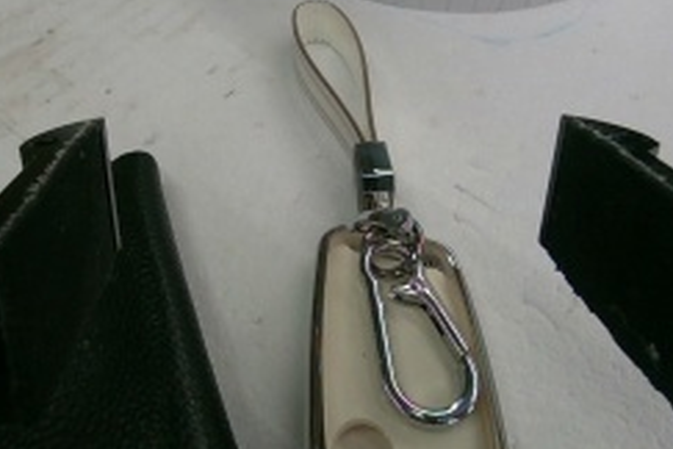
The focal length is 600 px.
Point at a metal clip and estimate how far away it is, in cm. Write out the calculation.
Pixel: (391, 250)
Edges: (375, 211), (447, 426)
Apparent size = √((447 − 375)² + (426 − 211)²) = 227 px
Real size ≈ 5.3 cm
Depth = focal length × real size / apparent size = 600 × 5.3 / 227 = 14.0 cm
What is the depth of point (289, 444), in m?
0.135
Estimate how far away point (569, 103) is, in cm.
19.7
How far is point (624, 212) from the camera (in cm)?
8.9
